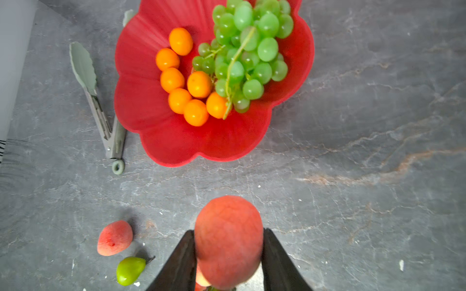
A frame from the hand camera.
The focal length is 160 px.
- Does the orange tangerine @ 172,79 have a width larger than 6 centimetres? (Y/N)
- N.
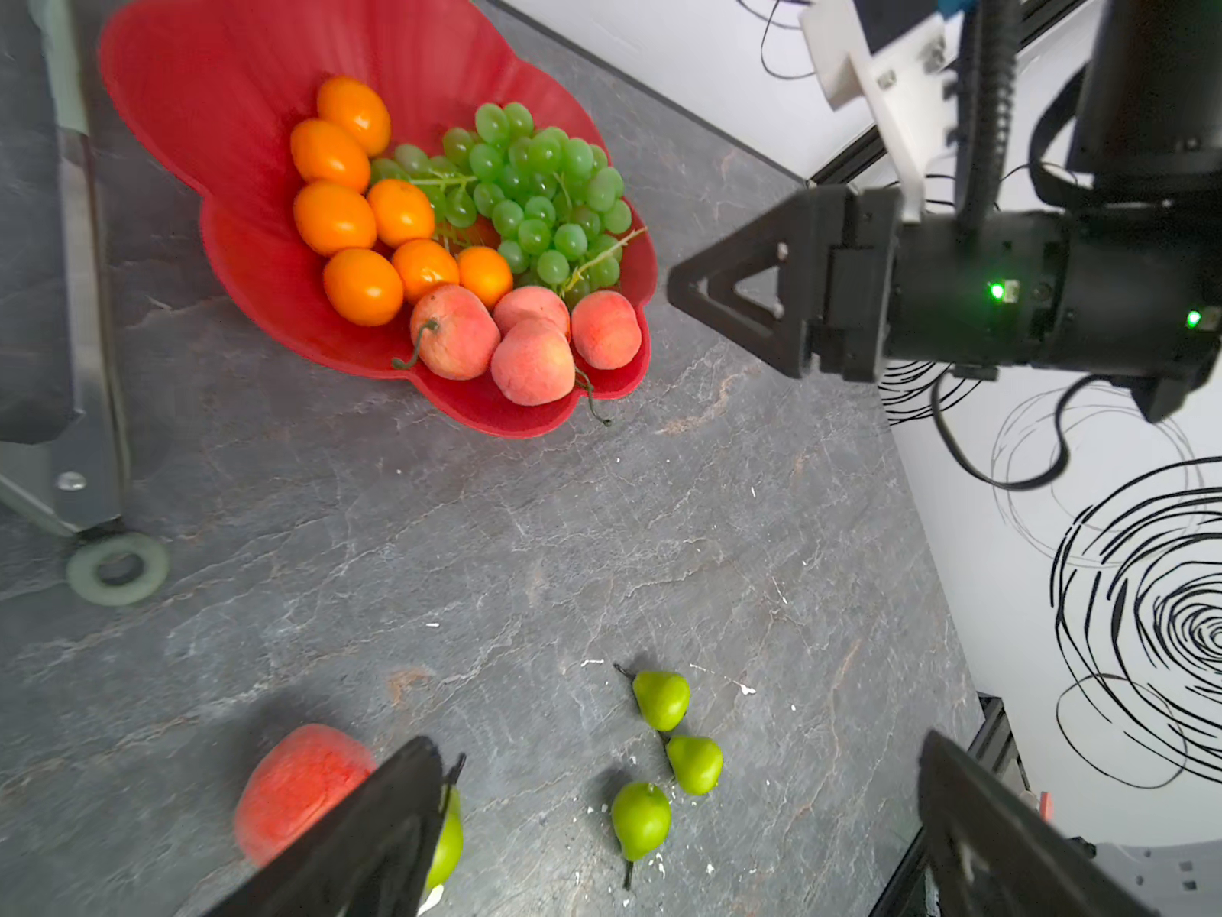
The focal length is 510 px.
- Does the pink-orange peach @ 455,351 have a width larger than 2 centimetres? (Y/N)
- Y.
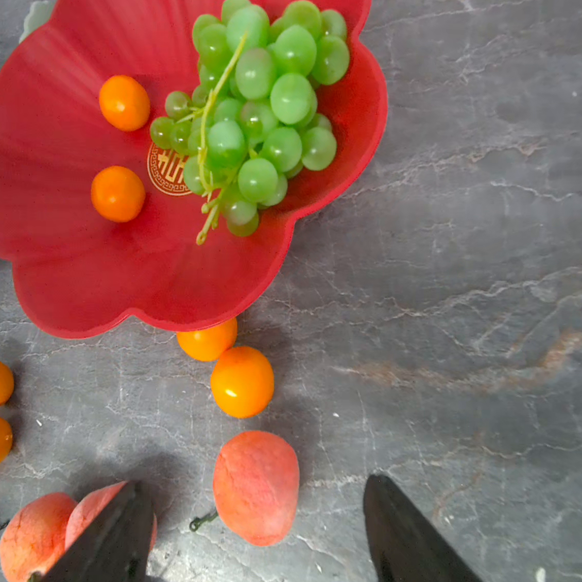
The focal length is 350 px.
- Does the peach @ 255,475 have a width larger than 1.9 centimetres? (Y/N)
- Y.
